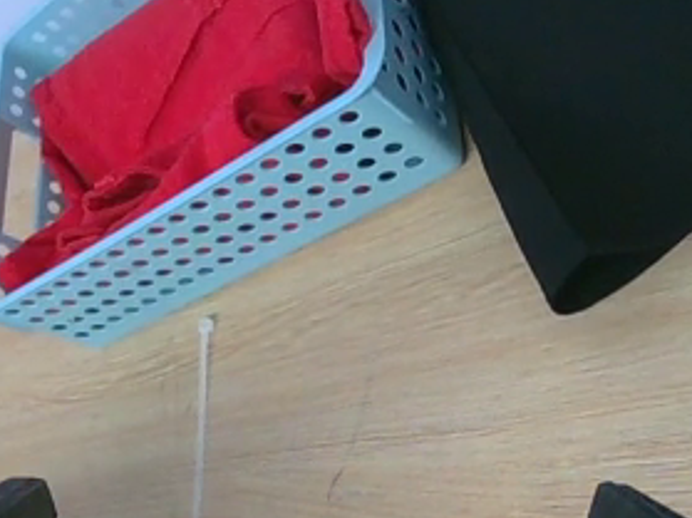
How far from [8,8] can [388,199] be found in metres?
0.38

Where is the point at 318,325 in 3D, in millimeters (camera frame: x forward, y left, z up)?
(476, 13, -33)

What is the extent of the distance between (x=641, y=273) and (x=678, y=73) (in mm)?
76

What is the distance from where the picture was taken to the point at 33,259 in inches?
22.08

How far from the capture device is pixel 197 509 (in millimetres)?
482

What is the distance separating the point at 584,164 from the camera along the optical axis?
0.37m

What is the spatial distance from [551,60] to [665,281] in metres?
0.10

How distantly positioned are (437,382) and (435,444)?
28 mm

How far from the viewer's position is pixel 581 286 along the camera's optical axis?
37.1 centimetres

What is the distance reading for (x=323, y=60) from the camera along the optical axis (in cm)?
45.1

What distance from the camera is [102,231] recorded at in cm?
50.1

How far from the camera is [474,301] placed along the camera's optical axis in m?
0.42

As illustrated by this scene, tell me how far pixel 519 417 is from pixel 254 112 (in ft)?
0.57

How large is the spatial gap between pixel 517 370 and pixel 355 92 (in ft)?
0.42

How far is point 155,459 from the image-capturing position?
0.52 m

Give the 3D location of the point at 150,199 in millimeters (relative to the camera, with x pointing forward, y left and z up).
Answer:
(474, 94, 27)

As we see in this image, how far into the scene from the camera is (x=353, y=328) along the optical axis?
46.0cm

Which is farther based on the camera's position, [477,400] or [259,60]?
[259,60]

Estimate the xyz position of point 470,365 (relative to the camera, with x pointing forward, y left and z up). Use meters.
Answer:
(0.408, -0.052, -0.045)
